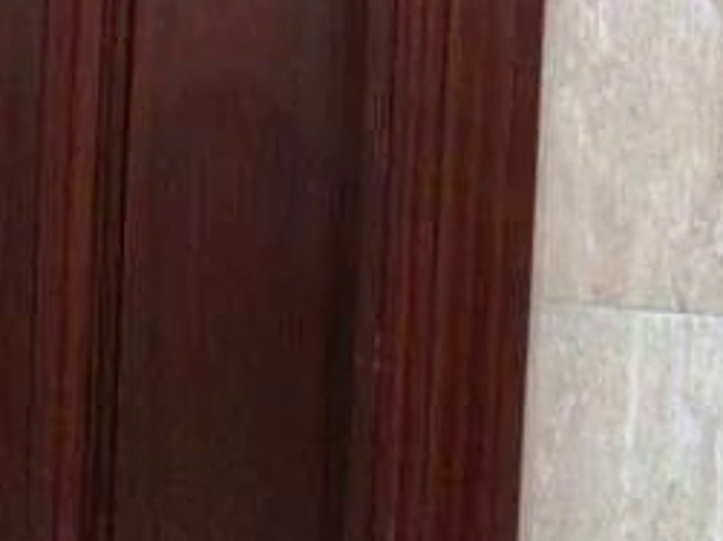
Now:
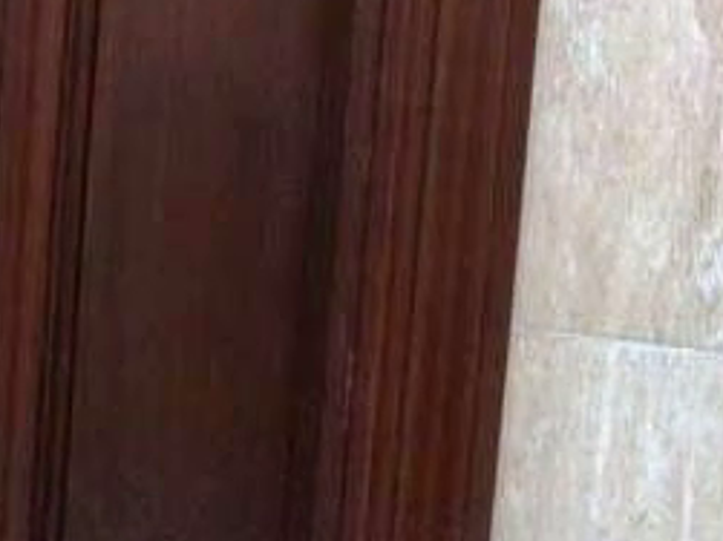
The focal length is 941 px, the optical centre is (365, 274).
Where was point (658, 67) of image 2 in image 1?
[668, 40]
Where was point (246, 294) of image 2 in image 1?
[280, 297]
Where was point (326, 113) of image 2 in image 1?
[349, 114]
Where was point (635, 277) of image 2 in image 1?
[655, 248]
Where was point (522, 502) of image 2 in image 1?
[552, 475]
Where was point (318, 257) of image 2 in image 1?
[345, 252]
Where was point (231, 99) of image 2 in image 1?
[260, 110]
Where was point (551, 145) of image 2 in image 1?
[565, 122]
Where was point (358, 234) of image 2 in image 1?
[379, 220]
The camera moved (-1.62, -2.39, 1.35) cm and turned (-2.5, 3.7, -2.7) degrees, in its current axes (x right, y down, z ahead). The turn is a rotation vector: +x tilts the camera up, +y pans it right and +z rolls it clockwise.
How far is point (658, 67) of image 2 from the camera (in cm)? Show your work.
Match in image 1: (668, 40)
Lens distortion: small, but non-square pixels can throw off triangulation
Estimated depth: about 42.4 cm
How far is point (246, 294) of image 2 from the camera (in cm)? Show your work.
Match in image 1: (280, 297)
Lens distortion: small
Without the rotation = (280, 297) rotated by (2.5, -3.7, 2.7) degrees = (218, 250)
Disparity in y = 250 - 294 = -44 px
Pixels from centre = 250 - 274 = -24 px
Depth = (focal length * move down - pixels from centre * move ahead) / disparity = (941 * (-2.39) - (-24) * 1.35) / (-44) = (-2248.99 - (-32.4)) / (-44) = -2216.59 / (-44) = 50.4 cm
